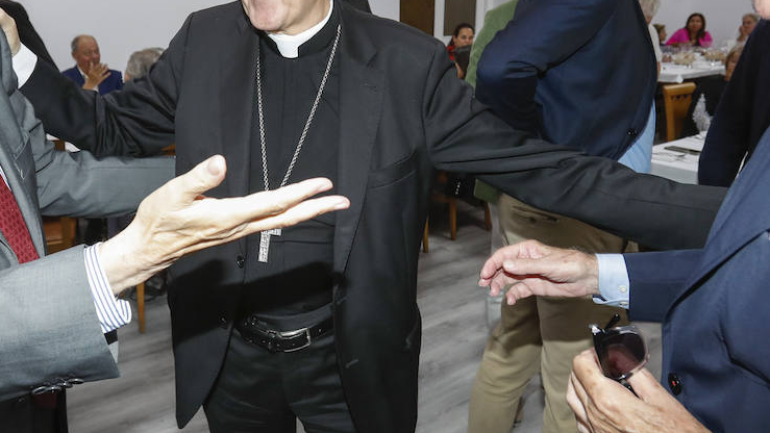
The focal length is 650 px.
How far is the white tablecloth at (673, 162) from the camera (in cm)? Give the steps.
Opposite edges: (651, 159), (699, 159)
Real size ≈ 21.0 cm
Apparent size = 699 - 651 = 48 px
Distance from the camera = focal length * real size / apparent size = 650 * 21.0 / 48 = 284.4 cm
